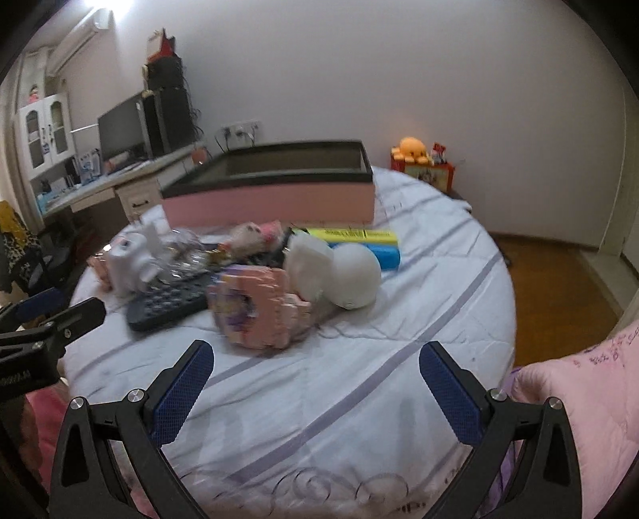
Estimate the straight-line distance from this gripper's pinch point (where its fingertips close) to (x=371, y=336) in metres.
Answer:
0.038

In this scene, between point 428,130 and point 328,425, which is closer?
point 328,425

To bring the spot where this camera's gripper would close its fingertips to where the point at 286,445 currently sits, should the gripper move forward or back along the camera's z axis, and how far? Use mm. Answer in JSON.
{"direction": "back", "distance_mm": 33}

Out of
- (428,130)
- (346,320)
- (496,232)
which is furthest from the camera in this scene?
(496,232)

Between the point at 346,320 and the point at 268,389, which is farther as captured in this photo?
the point at 346,320

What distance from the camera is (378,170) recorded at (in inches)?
16.71

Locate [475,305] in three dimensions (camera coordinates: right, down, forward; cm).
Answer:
(12.2, 2.4, 15.7)

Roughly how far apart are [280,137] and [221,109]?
1.357ft

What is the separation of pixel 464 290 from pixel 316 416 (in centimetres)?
14.5

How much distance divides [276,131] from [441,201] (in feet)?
3.998

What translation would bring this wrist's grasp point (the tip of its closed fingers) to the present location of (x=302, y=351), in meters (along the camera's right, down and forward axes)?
(-0.009, 0.010, 0.013)

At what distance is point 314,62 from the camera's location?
0.943 m

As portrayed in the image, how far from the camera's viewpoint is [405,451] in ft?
0.291

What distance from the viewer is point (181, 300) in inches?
6.68

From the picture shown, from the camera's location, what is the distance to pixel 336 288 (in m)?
0.155

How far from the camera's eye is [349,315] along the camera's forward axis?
163mm

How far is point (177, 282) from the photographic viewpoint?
7.42 inches

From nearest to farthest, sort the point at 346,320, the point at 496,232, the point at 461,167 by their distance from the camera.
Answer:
the point at 346,320
the point at 461,167
the point at 496,232

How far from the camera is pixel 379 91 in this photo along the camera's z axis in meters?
1.021

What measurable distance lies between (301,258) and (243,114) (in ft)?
4.617

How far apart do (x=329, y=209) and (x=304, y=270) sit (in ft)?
0.448

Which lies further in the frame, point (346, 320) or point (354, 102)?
point (354, 102)

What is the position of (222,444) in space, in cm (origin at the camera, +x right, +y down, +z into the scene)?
(-4.6, 8.6, 9.6)

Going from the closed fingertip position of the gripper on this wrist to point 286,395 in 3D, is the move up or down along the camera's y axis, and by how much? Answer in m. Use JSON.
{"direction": "down", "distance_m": 0.028}

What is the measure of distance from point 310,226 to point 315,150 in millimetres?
246

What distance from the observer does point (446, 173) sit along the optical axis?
3.504 feet

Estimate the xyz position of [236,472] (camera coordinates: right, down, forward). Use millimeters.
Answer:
(-37, 94, 84)
